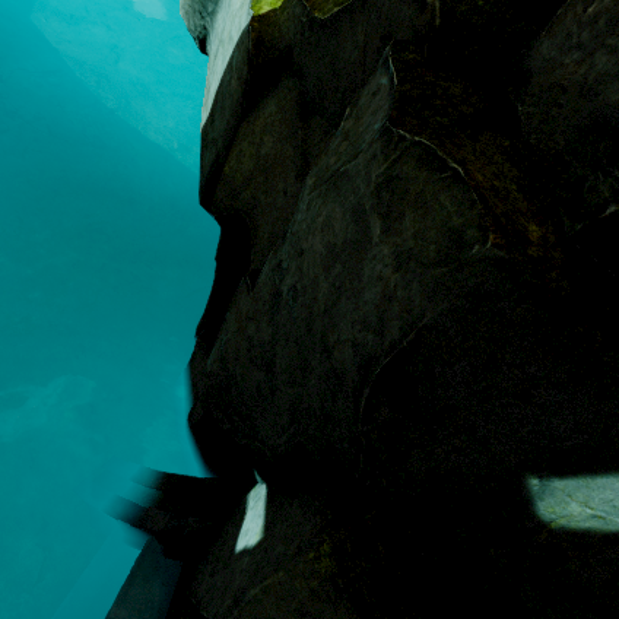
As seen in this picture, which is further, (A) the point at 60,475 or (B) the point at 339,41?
(A) the point at 60,475

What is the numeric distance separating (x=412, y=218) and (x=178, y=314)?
4.31 metres

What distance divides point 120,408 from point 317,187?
3.42 meters

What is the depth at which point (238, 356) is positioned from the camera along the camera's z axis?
9.45ft

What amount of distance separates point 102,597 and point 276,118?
3857 millimetres

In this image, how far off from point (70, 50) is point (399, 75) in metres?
7.51

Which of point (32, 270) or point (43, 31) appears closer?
point (32, 270)

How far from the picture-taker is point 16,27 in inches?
282

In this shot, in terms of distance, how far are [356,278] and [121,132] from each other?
635cm

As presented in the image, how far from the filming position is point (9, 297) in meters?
4.70

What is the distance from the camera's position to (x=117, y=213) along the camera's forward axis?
19.5ft

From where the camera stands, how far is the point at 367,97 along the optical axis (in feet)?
7.31

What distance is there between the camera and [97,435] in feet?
14.1

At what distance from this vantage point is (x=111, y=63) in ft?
25.1

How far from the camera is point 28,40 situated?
7073 mm

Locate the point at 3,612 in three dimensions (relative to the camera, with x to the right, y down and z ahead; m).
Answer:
(-2.39, 2.37, 3.24)

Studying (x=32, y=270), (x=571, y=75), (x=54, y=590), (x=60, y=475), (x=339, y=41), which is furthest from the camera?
(x=32, y=270)

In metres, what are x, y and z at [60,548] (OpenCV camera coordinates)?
(-2.12, 2.04, 3.63)

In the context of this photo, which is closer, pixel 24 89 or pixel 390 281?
pixel 390 281

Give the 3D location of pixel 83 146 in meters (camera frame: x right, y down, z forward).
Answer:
(-3.17, -2.27, 6.37)

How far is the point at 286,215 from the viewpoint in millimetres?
2979

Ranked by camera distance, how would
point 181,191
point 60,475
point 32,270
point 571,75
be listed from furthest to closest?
point 181,191, point 32,270, point 60,475, point 571,75

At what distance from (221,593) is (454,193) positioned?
228 centimetres
